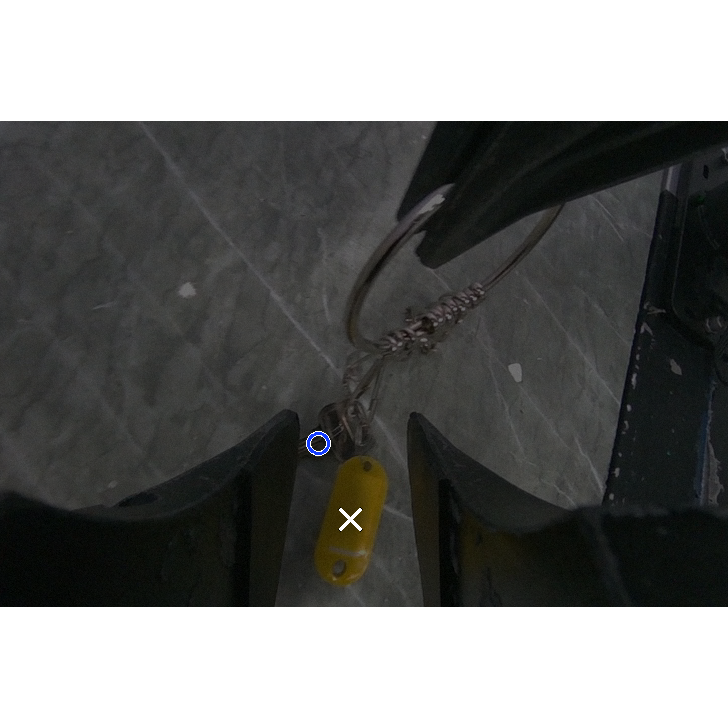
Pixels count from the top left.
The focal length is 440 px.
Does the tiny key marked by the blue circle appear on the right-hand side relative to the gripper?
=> No
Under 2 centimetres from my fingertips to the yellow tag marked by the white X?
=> No
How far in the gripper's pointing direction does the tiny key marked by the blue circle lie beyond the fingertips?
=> Roughly 0.5 centimetres.
